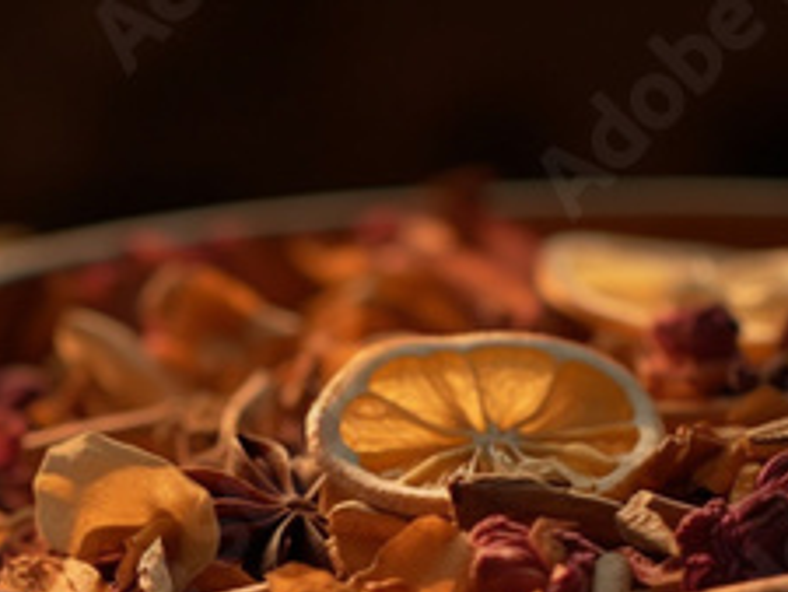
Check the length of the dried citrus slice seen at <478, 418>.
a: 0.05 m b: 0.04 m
a

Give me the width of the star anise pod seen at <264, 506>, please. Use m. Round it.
0.02 m.

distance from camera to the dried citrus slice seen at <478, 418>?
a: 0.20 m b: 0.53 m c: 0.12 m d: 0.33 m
b

